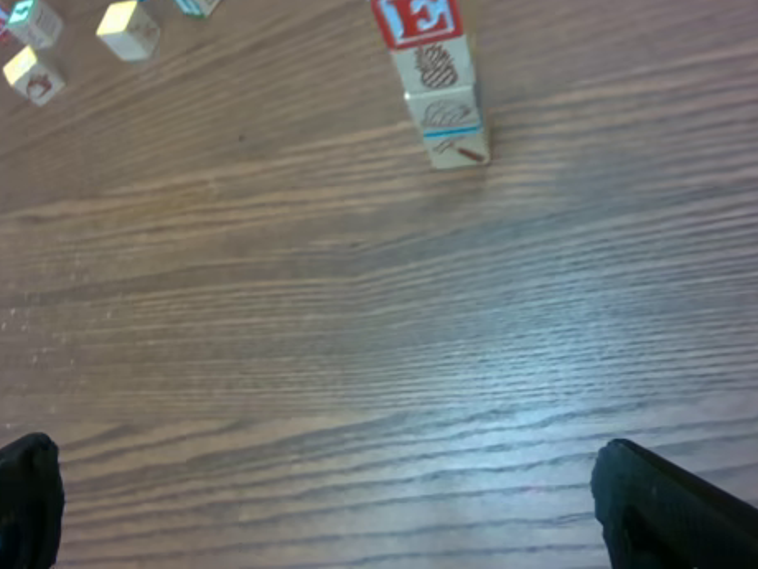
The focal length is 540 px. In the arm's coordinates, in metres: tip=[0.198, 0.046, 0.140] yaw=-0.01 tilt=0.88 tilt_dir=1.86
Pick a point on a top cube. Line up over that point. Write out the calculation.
Top cube: pixel (404, 23)
Where the gripper would land: (459, 485)
Gap right in the picture ≈ 0.005 m, ignoring height (the point only appears left of the landing spot because of the viewpoint)
Gap up in the picture ≈ 0.157 m
Picture right, in the arm's axes = (cos(yaw), sin(yaw)) = (cos(-0.01), sin(-0.01)) = (1.000, -0.010)
Picture up, in the arm's axes = (-sin(yaw), cos(yaw)) = (0.010, 1.000)
Move = gap right * picture right + gap up * picture up = 0.005 * (1.000, -0.010) + 0.157 * (0.010, 1.000) = (0.007, 0.157) m
Goal = tip + move = (0.198, 0.046) + (0.007, 0.157) = (0.205, 0.203) m
Length of the move = sqrt(0.007^2 + 0.157^2) = 0.157 m
Already lined up (within 0.02 m)? 0.157 >= 0.02, so no
